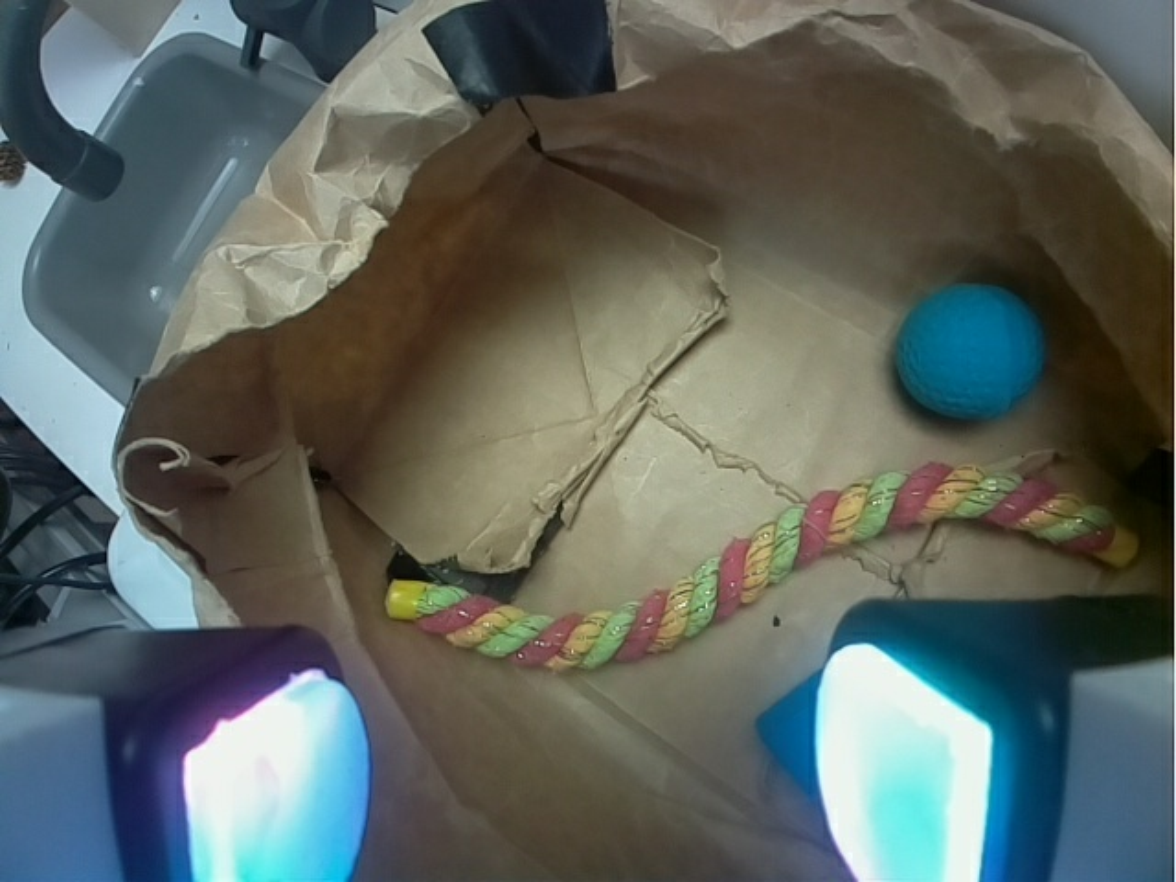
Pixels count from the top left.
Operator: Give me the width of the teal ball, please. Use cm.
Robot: 4.0
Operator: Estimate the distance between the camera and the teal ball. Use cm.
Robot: 16.3
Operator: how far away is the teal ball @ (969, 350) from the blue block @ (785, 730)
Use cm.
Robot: 12.1
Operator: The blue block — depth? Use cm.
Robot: 17.5
